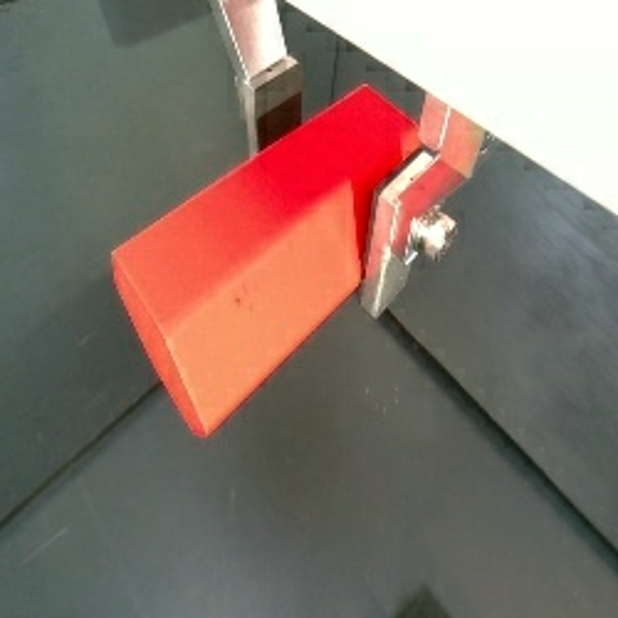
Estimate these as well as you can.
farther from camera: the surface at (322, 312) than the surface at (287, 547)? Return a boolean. false
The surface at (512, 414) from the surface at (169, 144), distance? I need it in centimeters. It comes to 30.2 cm.
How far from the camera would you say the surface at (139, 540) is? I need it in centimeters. About 25.8 cm.
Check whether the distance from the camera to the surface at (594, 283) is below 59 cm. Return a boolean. true
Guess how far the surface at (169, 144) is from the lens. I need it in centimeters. Estimated at 28.8 cm.
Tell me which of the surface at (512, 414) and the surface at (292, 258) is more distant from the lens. I'd go with the surface at (512, 414).
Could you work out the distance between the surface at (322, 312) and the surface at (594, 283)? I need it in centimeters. About 24.7 cm apart.
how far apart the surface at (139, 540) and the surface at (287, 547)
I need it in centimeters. About 10.1 cm, straight-line.
